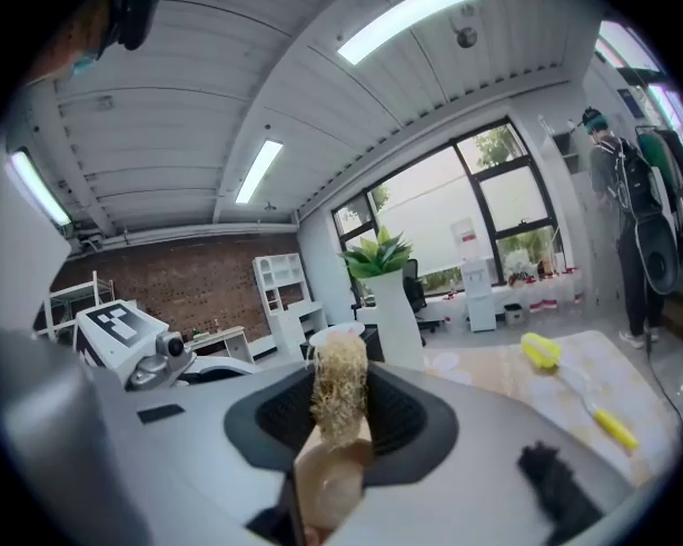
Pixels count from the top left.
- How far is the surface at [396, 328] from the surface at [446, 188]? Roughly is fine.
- Approximately 2.6 m
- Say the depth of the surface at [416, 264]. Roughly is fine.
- Approximately 2.2 m
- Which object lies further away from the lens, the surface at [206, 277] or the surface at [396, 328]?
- The surface at [206, 277]
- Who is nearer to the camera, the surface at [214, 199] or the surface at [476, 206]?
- The surface at [476, 206]
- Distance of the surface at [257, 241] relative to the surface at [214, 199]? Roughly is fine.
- Approximately 1.3 m
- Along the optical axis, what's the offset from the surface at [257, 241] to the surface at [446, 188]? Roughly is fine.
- Approximately -1.4 m
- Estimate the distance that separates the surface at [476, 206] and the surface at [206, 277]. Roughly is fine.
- Approximately 4.5 m
